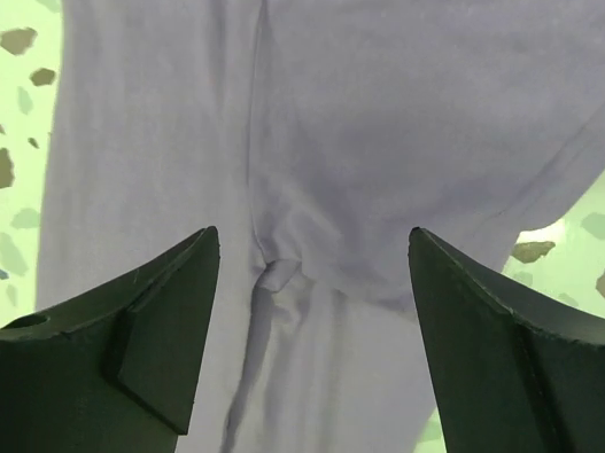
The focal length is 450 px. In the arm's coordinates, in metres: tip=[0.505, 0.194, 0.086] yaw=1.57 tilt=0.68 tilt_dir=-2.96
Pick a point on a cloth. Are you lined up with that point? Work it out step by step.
Cloth: pixel (311, 79)
Going straight down, the gripper lands at: (335, 192)
Error right in the image ≈ -0.010 m
Error up in the image ≈ 0.052 m
Image right, in the arm's axes = (cos(yaw), sin(yaw)) = (cos(1.57), sin(1.57)) = (0.001, 1.000)
Image up, in the arm's axes = (-sin(yaw), cos(yaw)) = (-1.000, 0.001)
Move = error right · image right + error up · image up = -0.010 · (0.001, 1.000) + 0.052 · (-1.000, 0.001) = (-0.052, -0.010) m
Target = tip + move = (0.505, 0.194) + (-0.052, -0.010) = (0.453, 0.184) m
Length of the move = √((-0.052)² + (-0.010)²) = 0.053 m
Lined up (within 0.02 m)? 0.053 ≥ 0.02, so no
